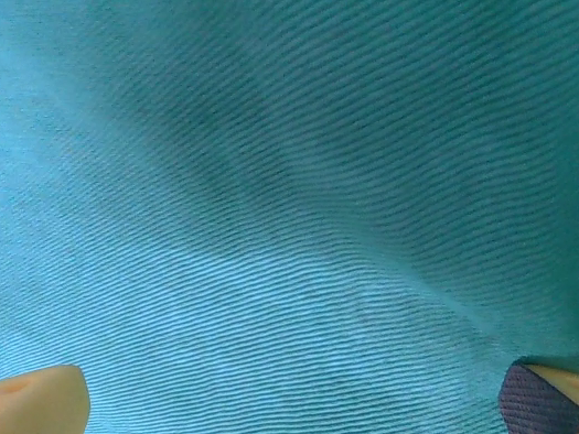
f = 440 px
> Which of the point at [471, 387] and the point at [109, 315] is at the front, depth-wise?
the point at [471, 387]
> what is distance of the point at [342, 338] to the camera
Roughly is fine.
107 mm
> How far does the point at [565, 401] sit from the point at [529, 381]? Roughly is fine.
11 mm
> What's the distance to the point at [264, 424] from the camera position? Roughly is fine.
120 mm
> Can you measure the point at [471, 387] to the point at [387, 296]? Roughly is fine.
29 mm
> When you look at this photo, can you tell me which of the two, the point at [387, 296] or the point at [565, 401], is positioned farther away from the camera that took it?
the point at [387, 296]
